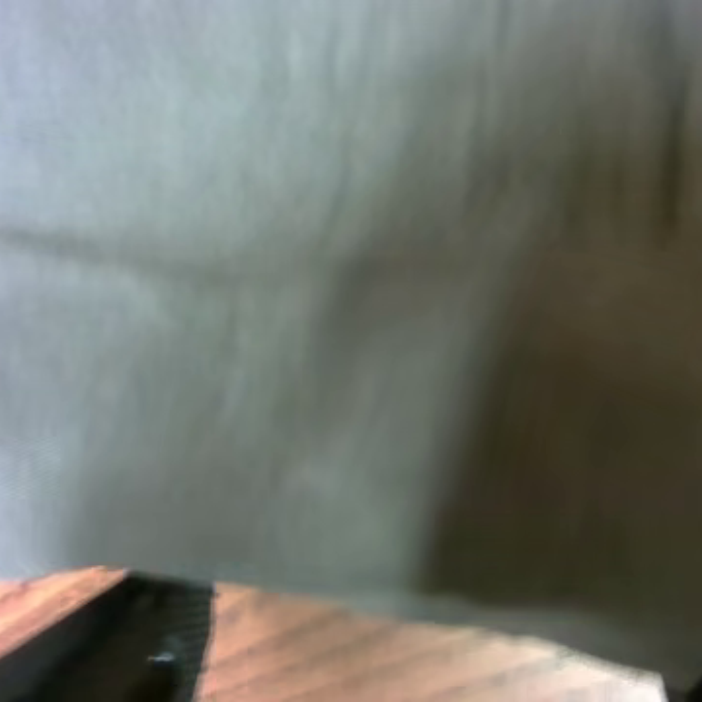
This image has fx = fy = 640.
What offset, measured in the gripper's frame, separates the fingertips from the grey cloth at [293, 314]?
Left 2.0 cm; up 3.6 cm; forward 1.7 cm.
